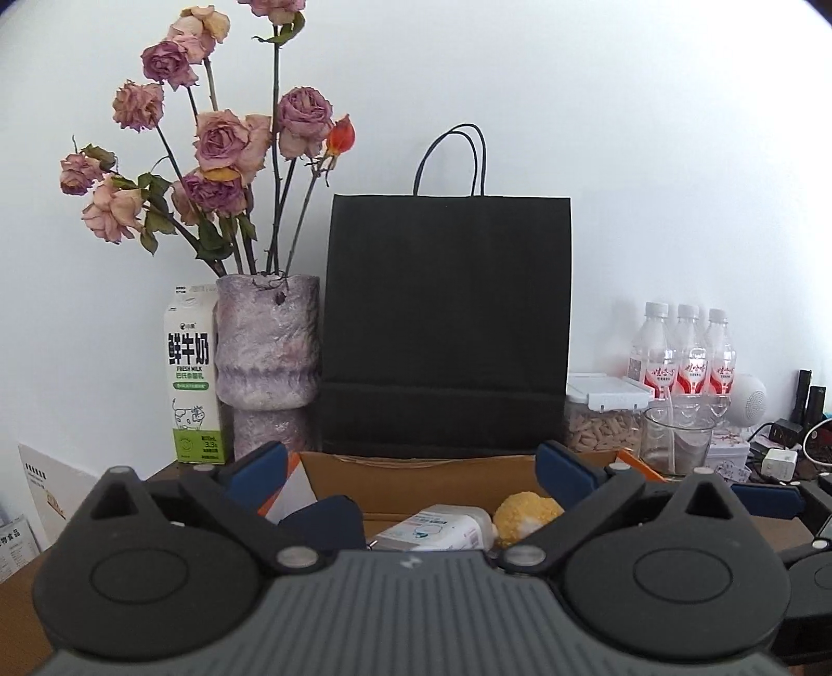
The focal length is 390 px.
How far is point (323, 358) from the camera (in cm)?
40.1
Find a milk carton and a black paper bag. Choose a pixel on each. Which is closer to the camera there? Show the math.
Milk carton: pixel (197, 416), depth ≈ 43.9 cm
Black paper bag: pixel (446, 315), depth ≈ 38.8 cm
Depths: 38.8 < 43.9
Closer: black paper bag
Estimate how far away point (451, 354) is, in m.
0.391
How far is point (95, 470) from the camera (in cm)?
59.3
